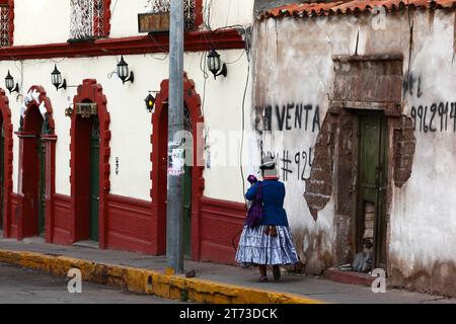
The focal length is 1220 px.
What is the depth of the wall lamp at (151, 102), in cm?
2014.8
